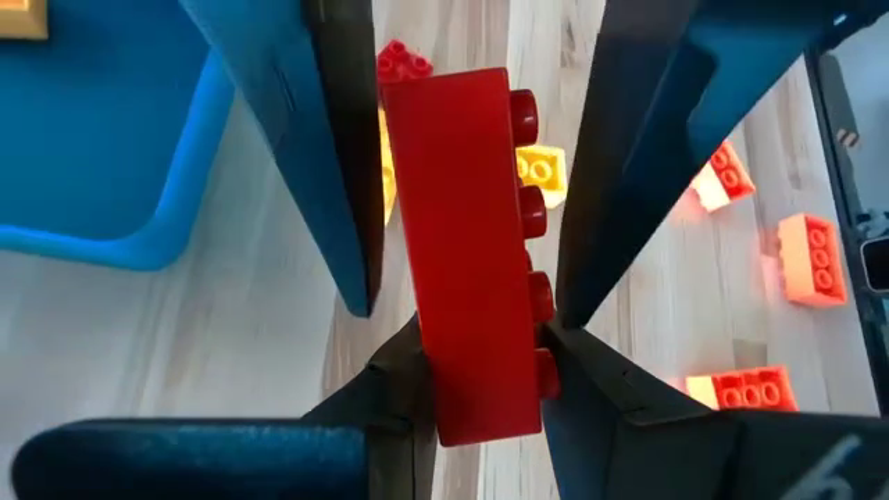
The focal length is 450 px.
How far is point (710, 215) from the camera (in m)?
0.34
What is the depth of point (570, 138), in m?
0.32
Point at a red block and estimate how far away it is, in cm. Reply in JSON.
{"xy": [461, 122], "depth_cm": 7.7}
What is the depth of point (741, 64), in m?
0.06
